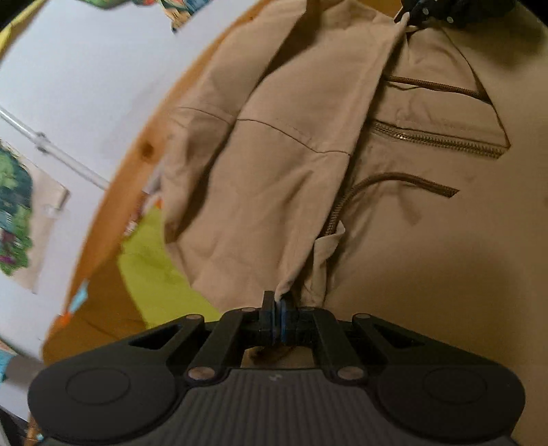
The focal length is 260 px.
Work out which of the spot at pixel (394, 264) and the spot at pixel (440, 348) is closer to the camera. the spot at pixel (440, 348)
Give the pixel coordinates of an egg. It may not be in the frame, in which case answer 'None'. None
Say the depth of the spot at pixel (62, 211). Roughly is fine. 36 cm
Less than 10 cm between the lens and the brass zipper at (438, 140)? It may not be in the frame, in which case answer 'None'. nope
